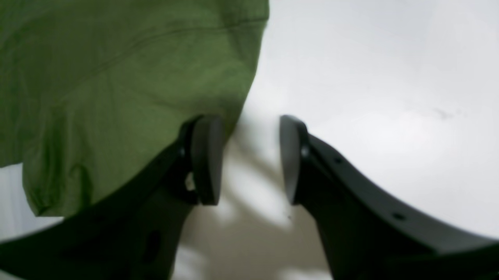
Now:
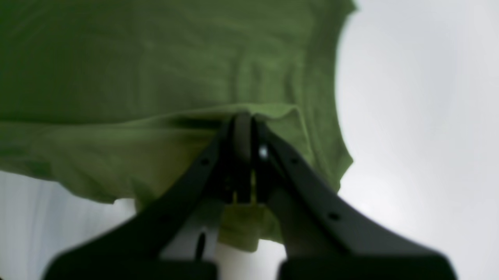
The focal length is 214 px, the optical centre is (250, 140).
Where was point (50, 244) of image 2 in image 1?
[19, 201]
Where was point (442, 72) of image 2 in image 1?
out of view
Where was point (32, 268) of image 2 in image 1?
[15, 232]
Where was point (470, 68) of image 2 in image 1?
out of view
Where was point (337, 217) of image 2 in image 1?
on the gripper
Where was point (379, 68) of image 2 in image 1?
out of view
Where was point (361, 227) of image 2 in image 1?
on the gripper
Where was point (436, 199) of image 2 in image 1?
out of view
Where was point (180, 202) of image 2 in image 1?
on the gripper
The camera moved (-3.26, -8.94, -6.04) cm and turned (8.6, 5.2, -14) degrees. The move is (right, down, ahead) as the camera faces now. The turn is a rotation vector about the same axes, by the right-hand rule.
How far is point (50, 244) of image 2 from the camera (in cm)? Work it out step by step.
Match in image 1: (19, 201)
Lens distortion: small
Corrected for the turn = (19, 201) rotated by (-8.6, -5.2, 14) degrees = (-52, 176)
Disparity in x = -52 − 50 = -102 px
Pixels from centre = -52 − 250 = -302 px
Depth = (focal length × move right − pixels from centre × move ahead) ÷ disparity = (214 × (-3.26) − (-302) × (-6.04)) ÷ (-102) = (-697.64 − 1824.08) ÷ (-102) = -2521.72 ÷ (-102) = 24.7 cm
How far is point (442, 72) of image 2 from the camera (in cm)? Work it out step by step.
Match in image 1: out of view, so can't triangulate
Estimated depth ≈ 17.9 cm
